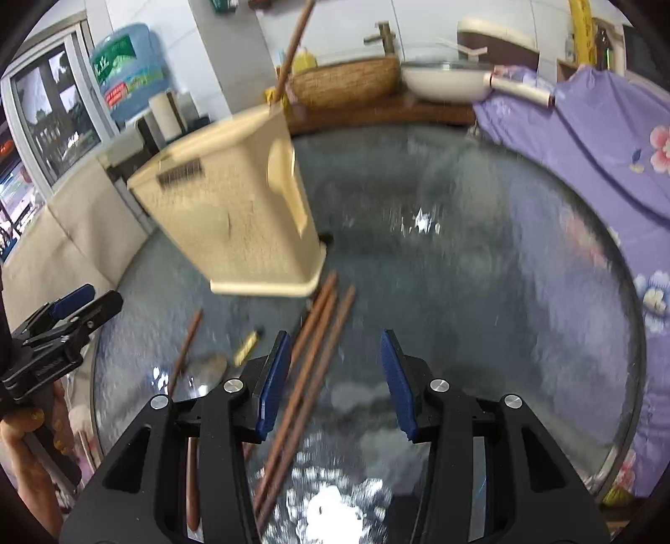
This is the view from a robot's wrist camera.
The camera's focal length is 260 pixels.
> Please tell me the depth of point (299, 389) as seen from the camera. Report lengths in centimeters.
17.8
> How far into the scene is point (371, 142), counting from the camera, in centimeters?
45.2
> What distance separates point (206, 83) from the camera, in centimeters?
66.8
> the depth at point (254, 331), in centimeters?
22.9
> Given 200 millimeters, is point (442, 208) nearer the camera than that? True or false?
false
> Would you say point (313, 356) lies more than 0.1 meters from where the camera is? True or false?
true
